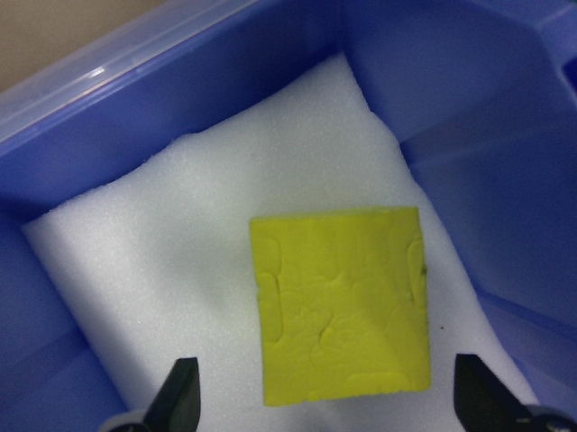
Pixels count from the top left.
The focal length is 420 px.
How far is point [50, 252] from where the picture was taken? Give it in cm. 19.5 cm
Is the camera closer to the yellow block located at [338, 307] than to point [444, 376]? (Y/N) Y
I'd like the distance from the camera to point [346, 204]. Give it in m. 0.202 m
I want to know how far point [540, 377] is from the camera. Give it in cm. 18.8 cm
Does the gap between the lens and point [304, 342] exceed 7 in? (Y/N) N
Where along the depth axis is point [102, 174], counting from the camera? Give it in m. 0.194 m
